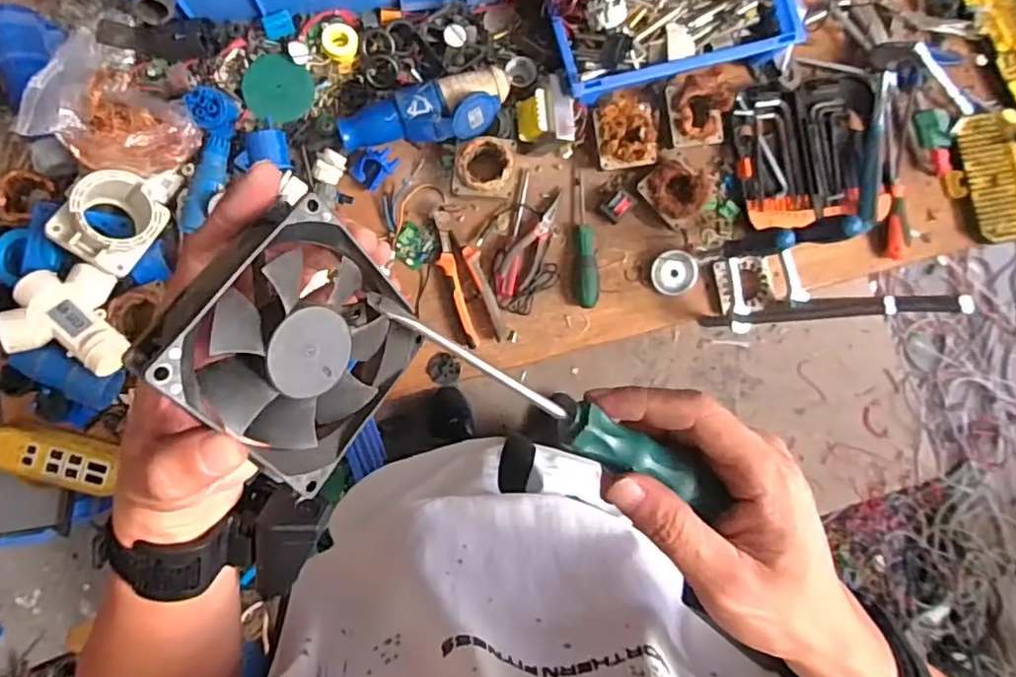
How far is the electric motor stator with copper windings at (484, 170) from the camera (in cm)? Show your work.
Opposite edges: (453, 167), (517, 167)
True size across the view: about 8.5 cm
Apparent size = 517 - 453 = 64 px
Focal length: about 610 px
Distance from the camera = focal length * true size / apparent size = 610 * 8.5 / 64 = 81.0 cm
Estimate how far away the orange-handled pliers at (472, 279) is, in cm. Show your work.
Opposite edges: (442, 209), (494, 340)
True size across the view: about 18.9 cm
Apparent size = sqrt((494 - 442)^2 + (340 - 209)^2) = 141 px
Distance from the camera = focal length * true size / apparent size = 610 * 18.9 / 141 = 81.8 cm
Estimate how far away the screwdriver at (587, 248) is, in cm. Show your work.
Opposite edges: (581, 172), (580, 307)
True size across the view: about 18.4 cm
Apparent size = sqrt((581 - 580)^2 + (307 - 172)^2) = 135 px
Distance from the camera = focal length * true size / apparent size = 610 * 18.4 / 135 = 83.1 cm
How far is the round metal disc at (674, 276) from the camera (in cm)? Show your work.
Opposite edges: (648, 273), (699, 273)
True size across the view: about 6.9 cm
Apparent size = 699 - 648 = 51 px
Distance from the camera = focal length * true size / apparent size = 610 * 6.9 / 51 = 82.5 cm
